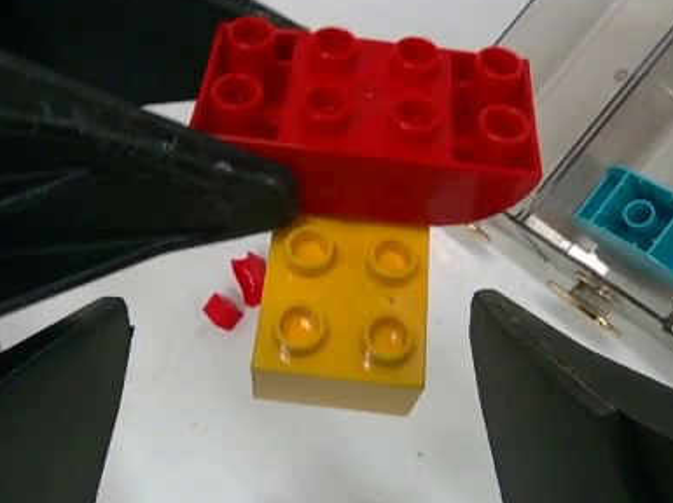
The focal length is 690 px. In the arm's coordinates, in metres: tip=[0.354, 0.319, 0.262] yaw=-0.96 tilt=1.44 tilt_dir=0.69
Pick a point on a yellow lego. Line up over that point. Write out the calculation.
Yellow lego: at (345, 301)
Where the gripper would land: (570, 478)
Offset right in the image ~ 0.018 m (measured parallel to the ground, though from here the point appears left of the landing spot)
Offset up in the image ~ -0.006 m (measured parallel to the ground, though from here the point appears above the landing spot)
Image right, in the arm's axes = (cos(yaw), sin(yaw)) = (cos(-0.96), sin(-0.96)) = (0.574, -0.819)
Image up, in the arm's axes = (-sin(yaw), cos(yaw)) = (0.819, 0.574)
Move = offset right * image right + offset up * image up = 0.018 * (0.574, -0.819) + (-0.006) * (0.819, 0.574) = (0.005, -0.018) m
Target = tip + move = (0.354, 0.319) + (0.005, -0.018) = (0.359, 0.301) m
Distance to move = sqrt(0.005**2 + (-0.018)**2) = 0.019 m
Lined up to begin with (within 0.02 m)? 0.019 < 0.02, so yes
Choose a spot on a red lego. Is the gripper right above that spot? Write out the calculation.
Red lego: at (411, 133)
Where the gripper would land: (570, 478)
Offset right in the image ~ 0.039 m (measured parallel to the ground, though from here the point appears left of the landing spot)
Offset up in the image ~ 0.015 m
Image right, in the arm's axes = (cos(yaw), sin(yaw)) = (cos(-0.96), sin(-0.96)) = (0.574, -0.819)
Image up, in the arm's axes = (-sin(yaw), cos(yaw)) = (0.819, 0.574)
Move = offset right * image right + offset up * image up = 0.039 * (0.574, -0.819) + 0.015 * (0.819, 0.574) = (0.035, -0.023) m
Target = tip + move = (0.354, 0.319) + (0.035, -0.023) = (0.389, 0.296) m
Distance to move = sqrt(0.035**2 + (-0.023)**2) = 0.042 m
Lined up (within 0.02 m)? 0.042 >= 0.02, so no
